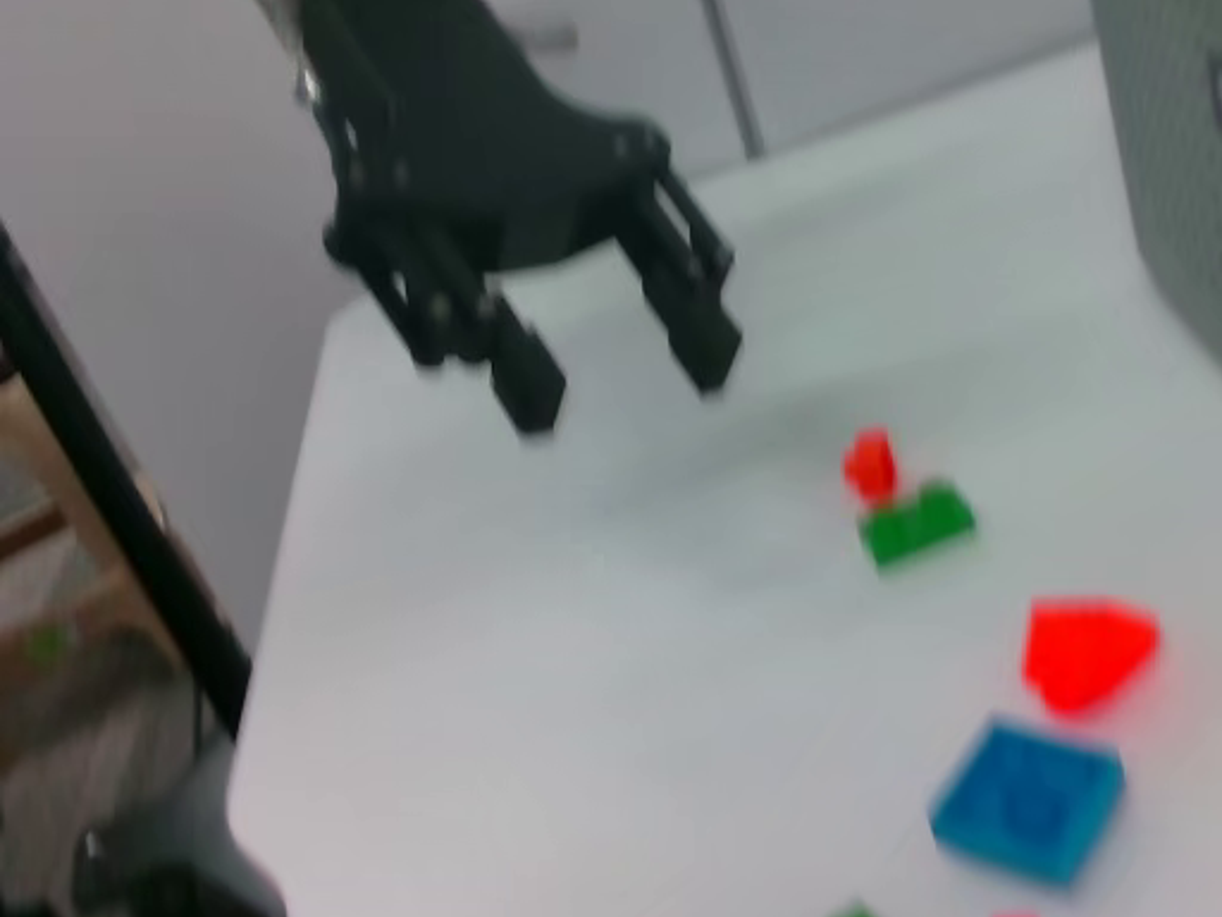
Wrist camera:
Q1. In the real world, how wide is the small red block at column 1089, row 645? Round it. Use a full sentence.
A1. To fit around the small red block at column 1089, row 645, the fingers should spread 3 cm.

